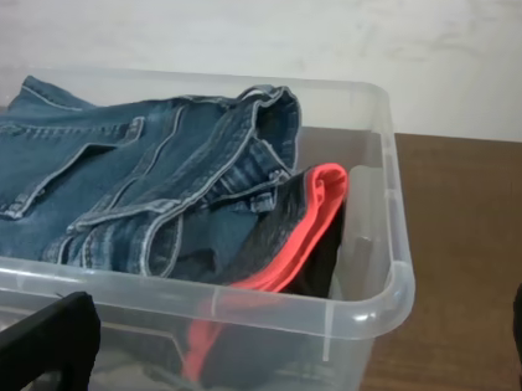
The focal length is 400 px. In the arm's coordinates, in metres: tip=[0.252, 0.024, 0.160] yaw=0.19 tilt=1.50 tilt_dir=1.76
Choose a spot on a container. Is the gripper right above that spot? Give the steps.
Container: pixel (392, 193)
Where the gripper would land: below the picture
Gap right in the picture ~ 0.053 m
Gap up in the picture ~ 0.110 m
Picture right, in the arm's axes = (cos(yaw), sin(yaw)) = (cos(0.19), sin(0.19)) = (0.982, 0.189)
Picture up, in the arm's axes = (-sin(yaw), cos(yaw)) = (-0.189, 0.982)
Move = gap right * picture right + gap up * picture up = 0.053 * (0.982, 0.189) + 0.110 * (-0.189, 0.982) = (0.031, 0.118) m
Target = tip + move = (0.252, 0.024) + (0.031, 0.118) = (0.283, 0.142) m
Length of the move = sqrt(0.031**2 + 0.118**2) = 0.122 m
Lined up (within 0.02 m)? 0.122 >= 0.02, so no
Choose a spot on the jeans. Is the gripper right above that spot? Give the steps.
Jeans: pixel (82, 180)
Where the gripper would land: below the picture
Gap right in the picture ~ -0.136 m
Gap up in the picture ~ 0.157 m
Picture right, in the arm's axes = (cos(yaw), sin(yaw)) = (cos(0.19), sin(0.19)) = (0.982, 0.189)
Picture up, in the arm's axes = (-sin(yaw), cos(yaw)) = (-0.189, 0.982)
Move = gap right * picture right + gap up * picture up = -0.136 * (0.982, 0.189) + 0.157 * (-0.189, 0.982) = (-0.163, 0.128) m
Target = tip + move = (0.252, 0.024) + (-0.163, 0.128) = (0.089, 0.152) m
Length of the move = sqrt((-0.163)**2 + 0.128**2) = 0.207 m
Lined up (within 0.02 m)? 0.207 >= 0.02, so no
